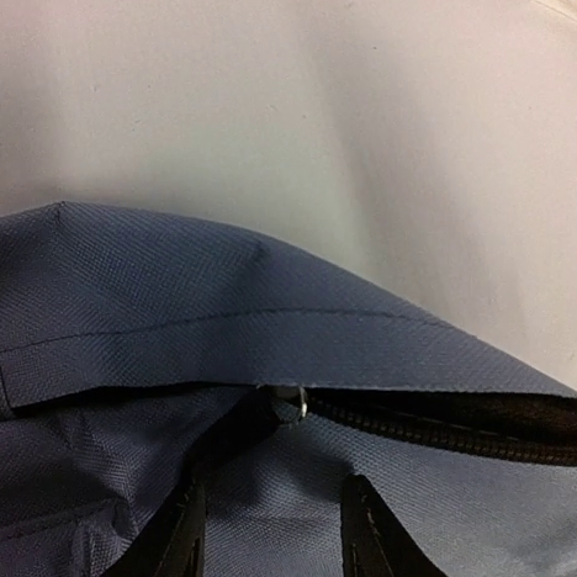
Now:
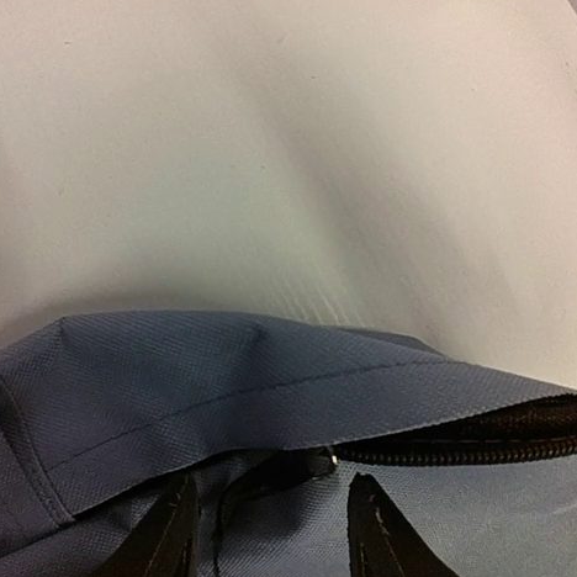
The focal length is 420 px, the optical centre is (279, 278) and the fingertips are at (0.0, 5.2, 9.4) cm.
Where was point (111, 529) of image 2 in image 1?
[47, 435]
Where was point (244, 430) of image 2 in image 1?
[217, 359]
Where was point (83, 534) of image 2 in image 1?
[16, 432]
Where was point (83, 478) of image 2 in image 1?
[33, 370]
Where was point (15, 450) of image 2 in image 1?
out of view
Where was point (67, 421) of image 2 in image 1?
[35, 306]
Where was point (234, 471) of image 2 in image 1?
[197, 408]
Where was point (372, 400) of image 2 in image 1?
[364, 348]
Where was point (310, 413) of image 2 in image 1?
[292, 347]
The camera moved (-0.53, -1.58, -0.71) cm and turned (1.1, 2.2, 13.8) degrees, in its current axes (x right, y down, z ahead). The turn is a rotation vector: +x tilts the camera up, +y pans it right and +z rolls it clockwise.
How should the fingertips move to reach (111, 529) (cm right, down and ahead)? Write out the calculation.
Same point in image 1: (47, 435)
Lens distortion: too large to triangulate
Depth: about 9.9 cm
Right of the camera: about -4.8 cm
Down from the camera: about 7.2 cm
Offset = (right, down, depth) - fingertips = (-4.8, 7.2, 9.9) - (0.0, 5.2, 9.4) = (-4.8, 2.0, 0.5) cm
Between the fingers? no
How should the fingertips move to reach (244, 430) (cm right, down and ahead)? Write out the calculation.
Same point in image 1: (217, 359)
Lens distortion: too large to triangulate
Depth: about 10.2 cm
Right of the camera: about -0.9 cm
Down from the camera: about 3.9 cm
Offset = (right, down, depth) - fingertips = (-0.9, 3.9, 10.2) - (0.0, 5.2, 9.4) = (-0.9, -1.3, 0.8) cm
Between the fingers? maybe
